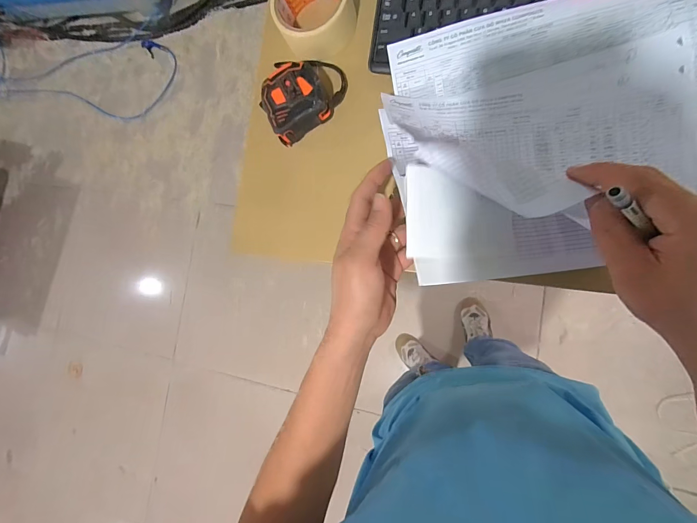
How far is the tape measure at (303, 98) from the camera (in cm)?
40.4
